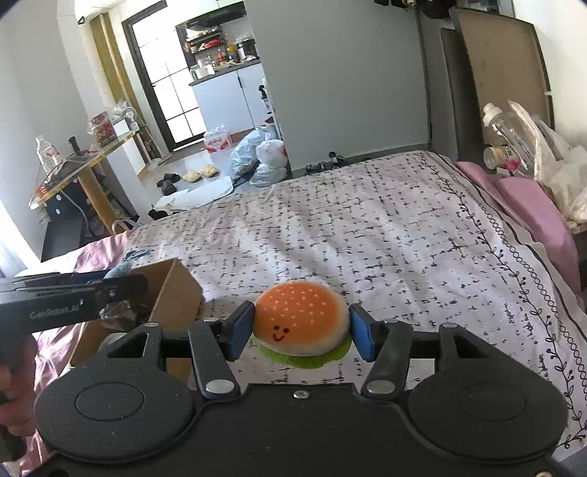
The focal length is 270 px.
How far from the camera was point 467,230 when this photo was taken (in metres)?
0.41

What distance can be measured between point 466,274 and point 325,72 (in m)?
1.35

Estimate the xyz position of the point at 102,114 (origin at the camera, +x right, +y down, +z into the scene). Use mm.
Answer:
(-861, -549, 853)

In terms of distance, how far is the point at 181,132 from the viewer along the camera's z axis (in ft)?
9.74

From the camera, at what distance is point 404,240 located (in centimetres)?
44.0

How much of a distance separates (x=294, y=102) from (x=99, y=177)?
1270 mm

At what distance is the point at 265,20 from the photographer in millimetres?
1063

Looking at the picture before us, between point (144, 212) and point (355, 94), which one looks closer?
point (355, 94)

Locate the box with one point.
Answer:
(176, 294)

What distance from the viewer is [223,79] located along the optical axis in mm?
2224

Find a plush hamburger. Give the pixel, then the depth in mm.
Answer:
[301, 323], 115 mm

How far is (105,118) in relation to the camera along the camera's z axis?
0.87 meters

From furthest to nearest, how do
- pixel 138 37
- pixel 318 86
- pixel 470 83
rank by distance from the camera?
1. pixel 138 37
2. pixel 318 86
3. pixel 470 83

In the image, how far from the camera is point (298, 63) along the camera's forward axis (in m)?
1.24

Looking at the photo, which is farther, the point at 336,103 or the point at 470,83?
the point at 336,103

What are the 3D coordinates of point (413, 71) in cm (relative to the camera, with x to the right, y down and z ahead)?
(65.3, -99.3, 127.8)

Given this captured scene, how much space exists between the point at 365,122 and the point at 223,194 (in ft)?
3.30

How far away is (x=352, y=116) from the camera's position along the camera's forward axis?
57.54 inches

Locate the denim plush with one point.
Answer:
[119, 270]

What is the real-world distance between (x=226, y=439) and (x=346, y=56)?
1.60m
